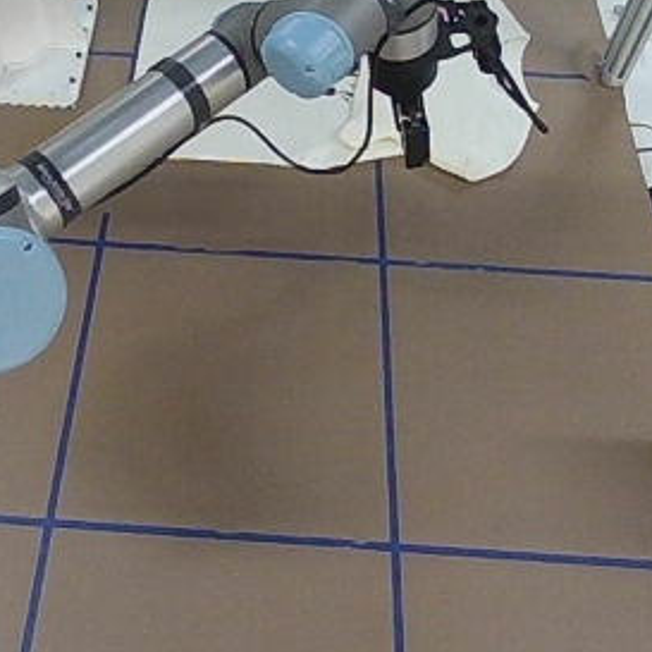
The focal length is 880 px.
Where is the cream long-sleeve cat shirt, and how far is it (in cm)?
(471, 115), 139.9 cm
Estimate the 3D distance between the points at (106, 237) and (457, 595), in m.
0.653
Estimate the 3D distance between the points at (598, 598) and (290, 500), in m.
0.354
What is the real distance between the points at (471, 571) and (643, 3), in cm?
86.8
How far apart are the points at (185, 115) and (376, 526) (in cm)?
51.9
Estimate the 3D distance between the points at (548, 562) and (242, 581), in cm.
34.6
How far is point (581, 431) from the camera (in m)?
1.089
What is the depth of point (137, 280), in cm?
121.9
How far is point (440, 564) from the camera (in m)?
0.995
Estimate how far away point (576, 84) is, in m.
1.443
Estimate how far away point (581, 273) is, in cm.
122.8
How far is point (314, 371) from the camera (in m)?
1.138
